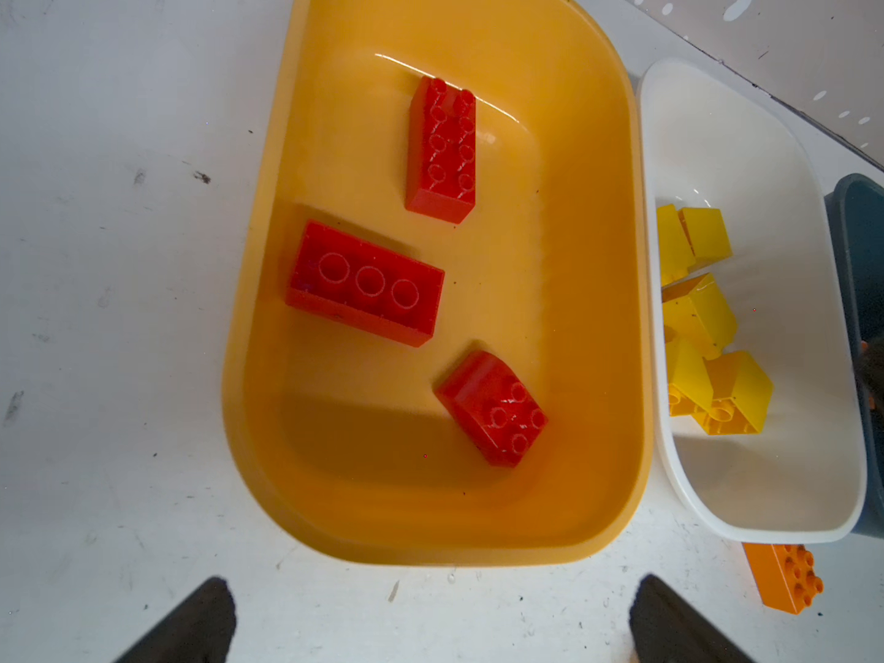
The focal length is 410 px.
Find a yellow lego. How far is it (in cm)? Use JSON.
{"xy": [699, 317], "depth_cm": 24.8}
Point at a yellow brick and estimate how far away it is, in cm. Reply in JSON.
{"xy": [704, 225], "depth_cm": 26.5}
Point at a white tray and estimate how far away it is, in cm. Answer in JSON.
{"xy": [773, 486], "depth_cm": 25.8}
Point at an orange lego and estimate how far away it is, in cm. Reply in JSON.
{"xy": [789, 583], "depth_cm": 25.8}
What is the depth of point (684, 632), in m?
0.076
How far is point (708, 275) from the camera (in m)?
0.256
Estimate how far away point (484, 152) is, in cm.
24.4
